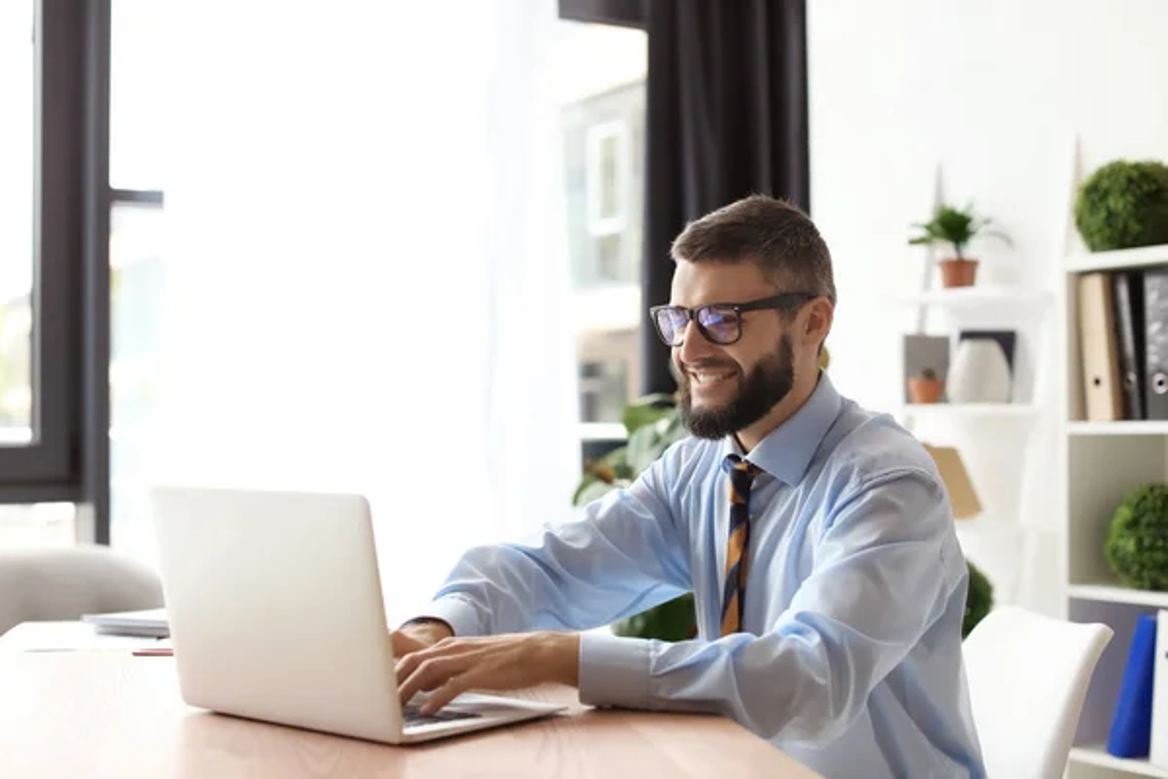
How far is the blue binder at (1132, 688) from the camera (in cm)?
311.9
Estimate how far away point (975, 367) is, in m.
3.609
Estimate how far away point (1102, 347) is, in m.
3.227
